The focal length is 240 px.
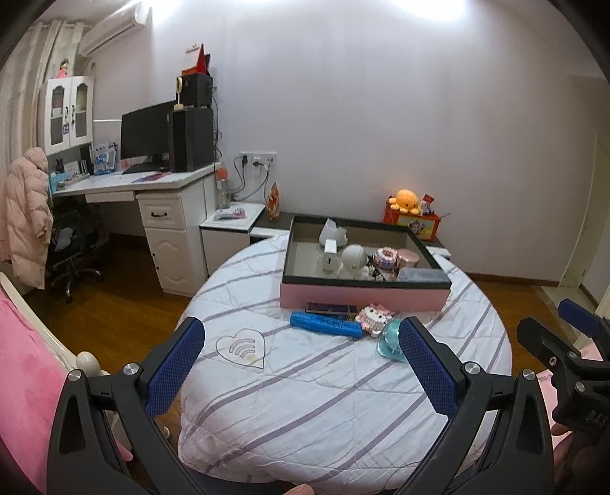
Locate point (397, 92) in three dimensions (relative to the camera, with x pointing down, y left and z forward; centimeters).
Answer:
(-97.4, -60.5, 111.4)

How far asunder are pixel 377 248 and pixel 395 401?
373 mm

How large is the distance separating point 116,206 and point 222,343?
2.277 meters

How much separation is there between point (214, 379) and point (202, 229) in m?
1.156

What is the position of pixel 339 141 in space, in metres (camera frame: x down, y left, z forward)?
(-0.669, -0.246, 1.322)

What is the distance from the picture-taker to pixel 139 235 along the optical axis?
185.5cm

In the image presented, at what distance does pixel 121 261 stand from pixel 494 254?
3.231 m

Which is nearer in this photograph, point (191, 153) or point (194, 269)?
point (191, 153)

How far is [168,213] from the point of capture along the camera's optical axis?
1063 mm

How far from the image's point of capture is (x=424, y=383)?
7.5 cm

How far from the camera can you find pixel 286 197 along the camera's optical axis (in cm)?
152.4

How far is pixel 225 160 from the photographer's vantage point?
1.436 metres

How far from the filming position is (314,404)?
0.708ft

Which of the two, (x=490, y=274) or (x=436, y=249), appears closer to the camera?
(x=436, y=249)

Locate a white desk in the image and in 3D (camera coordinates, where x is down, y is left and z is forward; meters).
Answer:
(126, 185), at (-0.359, 0.947, 0.997)

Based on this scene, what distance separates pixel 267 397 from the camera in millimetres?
221

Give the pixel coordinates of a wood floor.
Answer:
(114, 305)

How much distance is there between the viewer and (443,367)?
0.215ft

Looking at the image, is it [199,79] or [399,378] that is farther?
[199,79]
